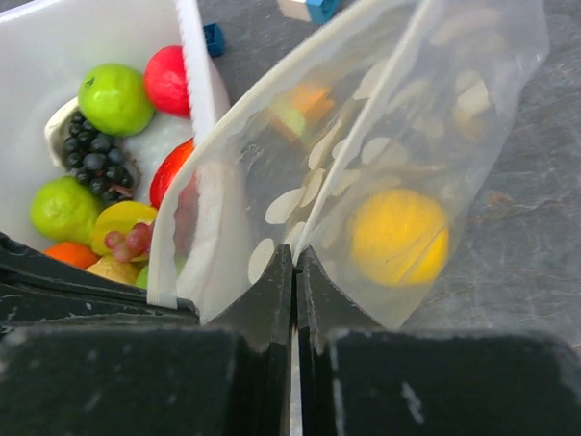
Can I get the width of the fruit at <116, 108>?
Approximately 7 cm.
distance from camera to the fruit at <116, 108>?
Approximately 44 cm.
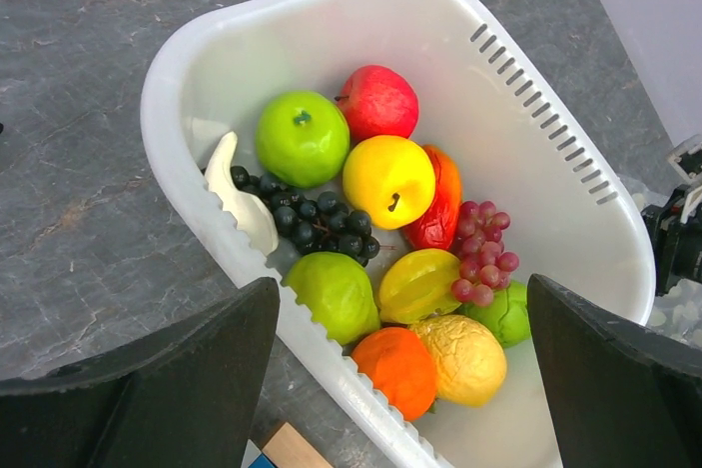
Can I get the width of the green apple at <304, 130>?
Approximately 7 cm.
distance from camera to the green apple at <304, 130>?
Approximately 32 cm.
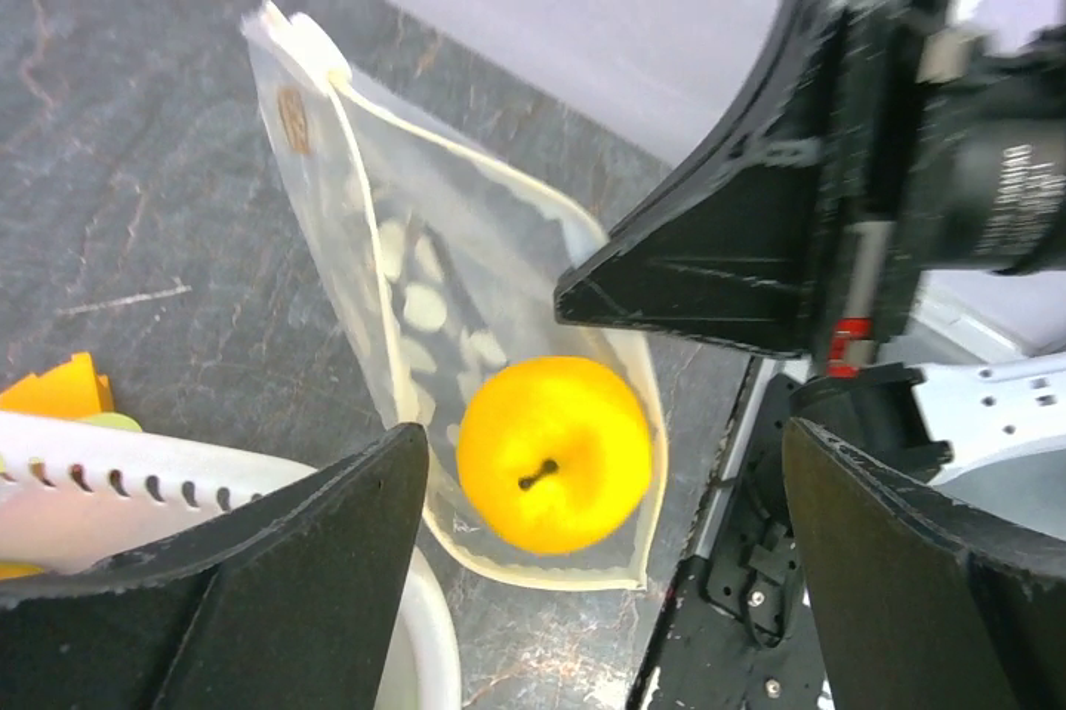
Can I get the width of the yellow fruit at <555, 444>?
Approximately 6 cm.
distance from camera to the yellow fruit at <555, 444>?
Approximately 20 cm.
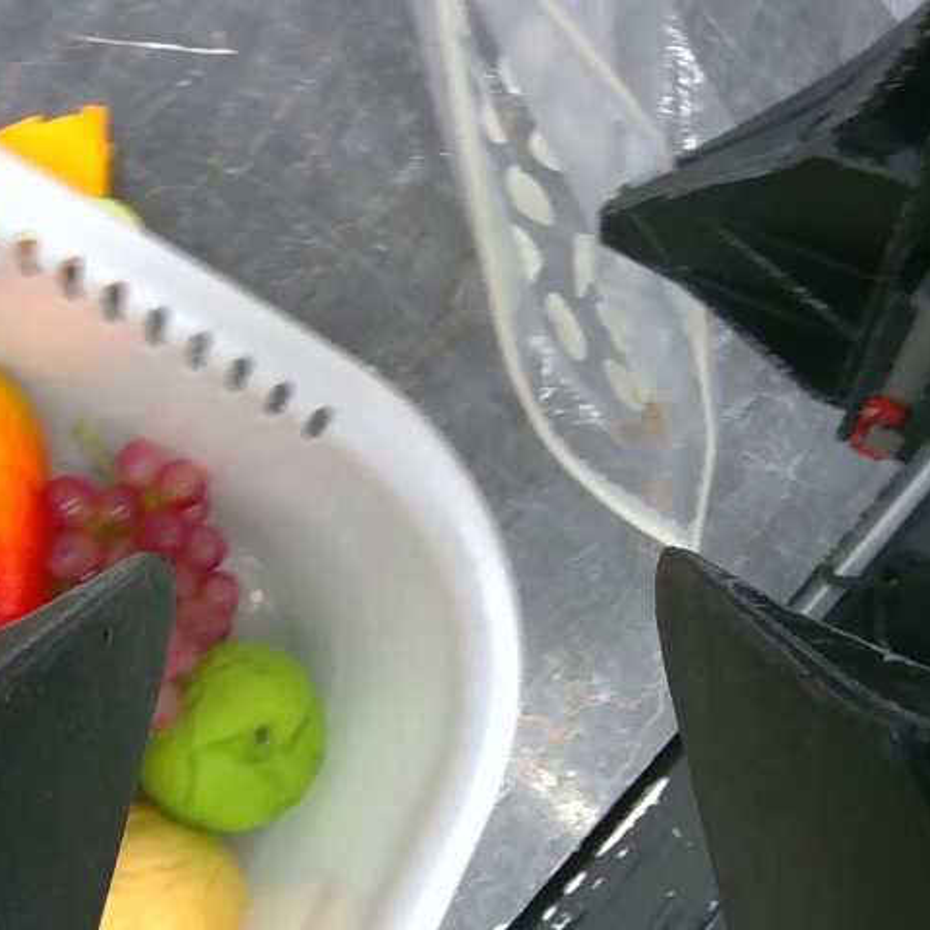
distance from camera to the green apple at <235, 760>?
Approximately 27 cm.
